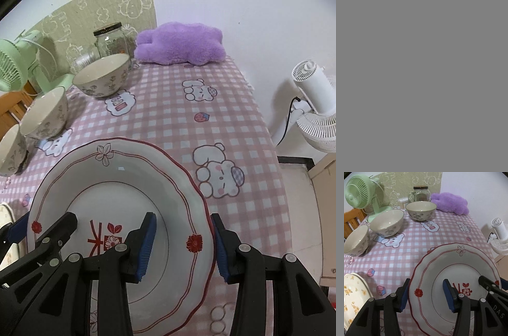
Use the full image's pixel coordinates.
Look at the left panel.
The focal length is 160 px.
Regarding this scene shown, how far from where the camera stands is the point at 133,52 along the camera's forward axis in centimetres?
33.5

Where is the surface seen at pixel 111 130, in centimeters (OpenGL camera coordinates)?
(-9.6, 6.4, -25.2)

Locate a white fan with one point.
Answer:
(329,108)

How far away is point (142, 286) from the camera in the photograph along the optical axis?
103mm

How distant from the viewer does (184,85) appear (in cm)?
28.9

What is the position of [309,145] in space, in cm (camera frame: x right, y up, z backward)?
(90.0, 16.8, -72.0)

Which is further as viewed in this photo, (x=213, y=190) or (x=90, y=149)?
(x=213, y=190)

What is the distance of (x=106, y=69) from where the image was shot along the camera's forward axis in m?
0.291

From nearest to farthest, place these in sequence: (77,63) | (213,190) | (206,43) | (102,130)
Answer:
(213,190), (102,130), (206,43), (77,63)

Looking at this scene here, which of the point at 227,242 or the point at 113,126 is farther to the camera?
the point at 113,126

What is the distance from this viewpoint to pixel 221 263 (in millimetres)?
72

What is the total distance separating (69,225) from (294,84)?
72.7cm

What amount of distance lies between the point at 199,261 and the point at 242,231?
9.9cm

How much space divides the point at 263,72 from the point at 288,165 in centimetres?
82.6

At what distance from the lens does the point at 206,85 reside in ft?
0.935

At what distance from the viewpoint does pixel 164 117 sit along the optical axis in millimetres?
250

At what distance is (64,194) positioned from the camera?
0.440ft

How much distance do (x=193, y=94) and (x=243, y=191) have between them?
0.196 meters
